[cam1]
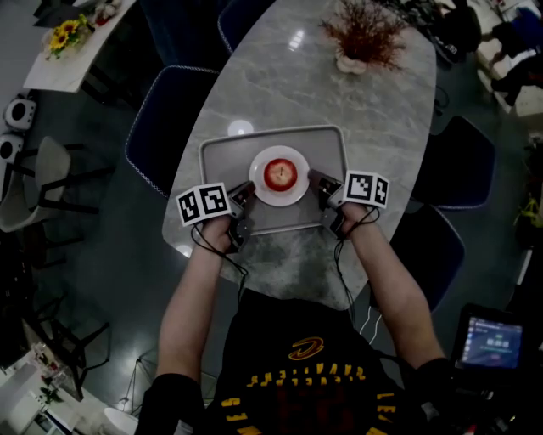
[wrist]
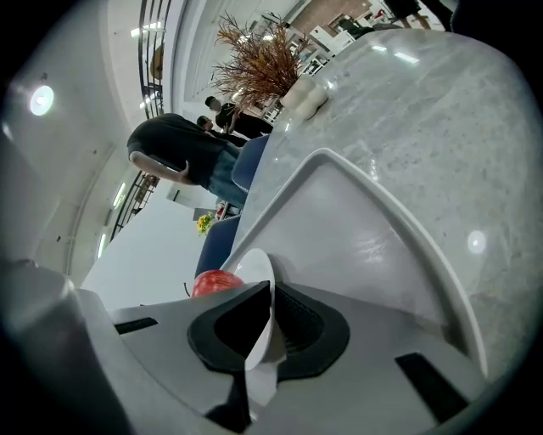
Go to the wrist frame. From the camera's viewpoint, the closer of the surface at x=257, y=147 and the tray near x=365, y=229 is the tray near x=365, y=229.
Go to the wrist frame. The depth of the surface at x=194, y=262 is 2268 mm.
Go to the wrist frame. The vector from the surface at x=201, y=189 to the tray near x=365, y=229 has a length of 4553 mm.
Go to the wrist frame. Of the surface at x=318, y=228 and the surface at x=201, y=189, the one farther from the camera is the surface at x=201, y=189.
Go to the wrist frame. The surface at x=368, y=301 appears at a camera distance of 61 mm.
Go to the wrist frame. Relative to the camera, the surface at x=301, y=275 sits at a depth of 116 mm.
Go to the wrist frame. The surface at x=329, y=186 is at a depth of 120 mm.
